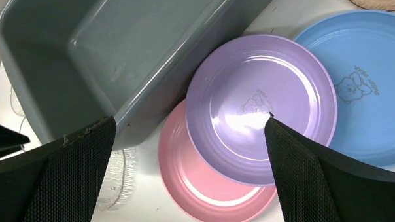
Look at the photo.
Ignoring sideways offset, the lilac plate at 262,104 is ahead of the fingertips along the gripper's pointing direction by 131mm.
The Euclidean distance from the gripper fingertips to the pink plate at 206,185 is 284mm.
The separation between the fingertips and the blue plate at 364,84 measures 284mm.
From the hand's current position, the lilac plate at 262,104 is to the right.
